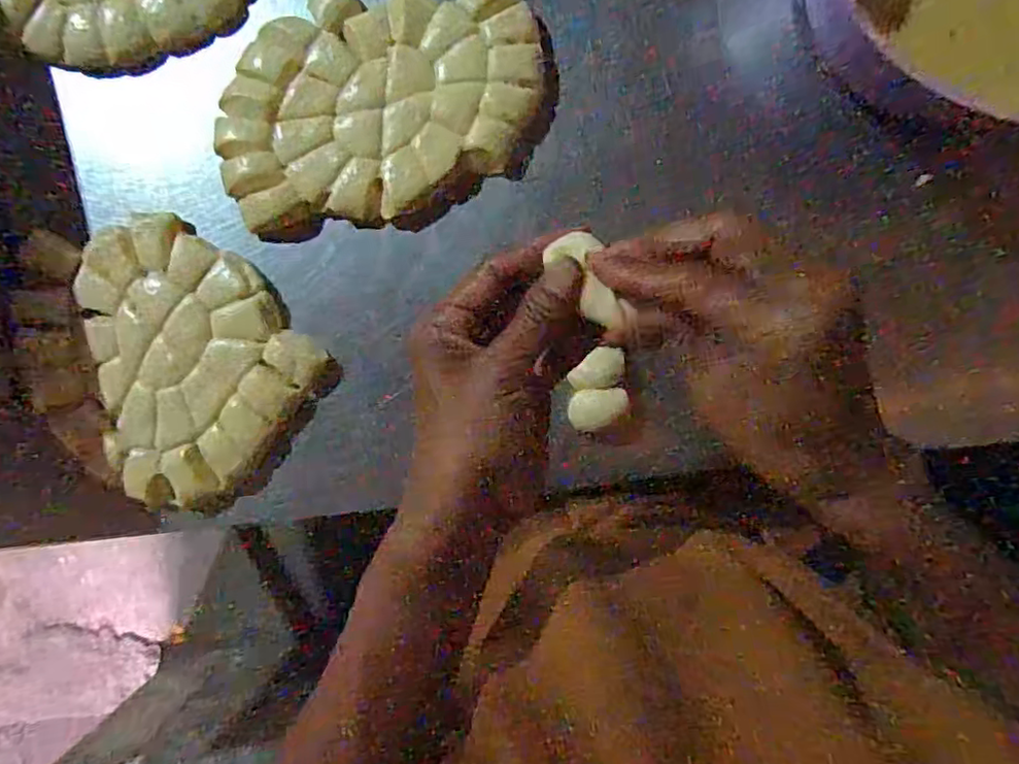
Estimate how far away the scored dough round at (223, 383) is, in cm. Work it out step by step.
Endpoints: (180, 217), (180, 512)
True span ≈ 22.5 cm
Span in pixels = 512 − 217 = 295 px
Focal length ≈ 650 px
Distance = focal length × true span / span in pixels = 650 × 22.5 / 295 = 49.6 cm
